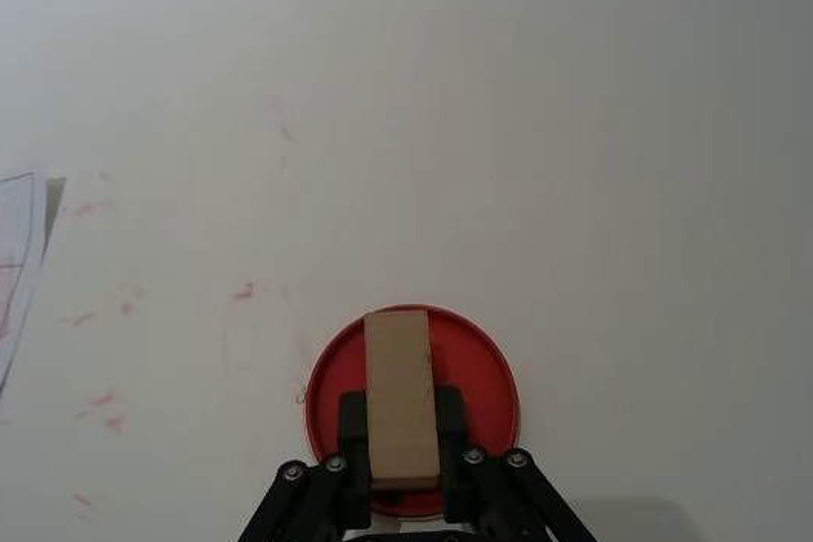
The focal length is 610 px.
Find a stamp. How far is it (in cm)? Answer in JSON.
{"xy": [398, 356], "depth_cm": 16.9}
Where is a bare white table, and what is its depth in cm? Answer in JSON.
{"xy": [630, 165], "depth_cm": 24.1}
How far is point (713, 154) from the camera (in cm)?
24.1
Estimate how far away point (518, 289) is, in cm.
21.6
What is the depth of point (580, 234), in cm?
22.7
